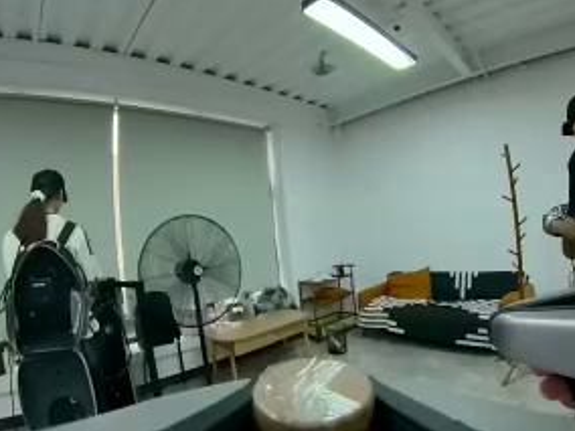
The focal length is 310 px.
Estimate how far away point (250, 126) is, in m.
3.44
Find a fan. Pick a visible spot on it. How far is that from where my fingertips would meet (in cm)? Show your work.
Where the fingertips would meet: at (325, 374), depth ≈ 11.0 cm
Fan: at (189, 257), depth ≈ 204.9 cm
Ahead = object depth - fingertip depth = 204.9 - 11.0 = 193.9 cm
Right of the fingertips ≈ -80.3 cm
Down from the fingertips ≈ 11.8 cm
Total distance = √(ahead² + right² + down²) = √(193.9² + (-80.3)² + 11.8²) = 210.2 cm
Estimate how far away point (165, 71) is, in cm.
248.0
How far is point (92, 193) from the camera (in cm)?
226.5
